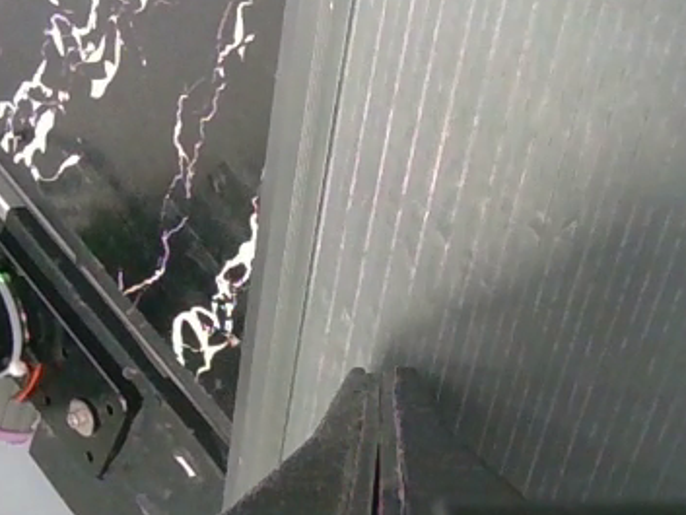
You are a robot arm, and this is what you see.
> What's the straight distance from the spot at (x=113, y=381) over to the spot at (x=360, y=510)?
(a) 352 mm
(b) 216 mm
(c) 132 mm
a
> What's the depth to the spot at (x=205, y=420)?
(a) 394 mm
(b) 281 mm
a
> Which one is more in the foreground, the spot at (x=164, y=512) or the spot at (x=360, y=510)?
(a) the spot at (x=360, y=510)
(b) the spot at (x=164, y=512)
a
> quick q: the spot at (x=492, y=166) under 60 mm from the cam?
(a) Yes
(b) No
b
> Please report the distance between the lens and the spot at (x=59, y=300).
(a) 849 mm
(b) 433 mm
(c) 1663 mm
b
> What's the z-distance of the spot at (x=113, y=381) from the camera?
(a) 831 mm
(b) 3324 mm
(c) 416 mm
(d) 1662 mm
c
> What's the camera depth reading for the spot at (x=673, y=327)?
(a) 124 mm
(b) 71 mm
a
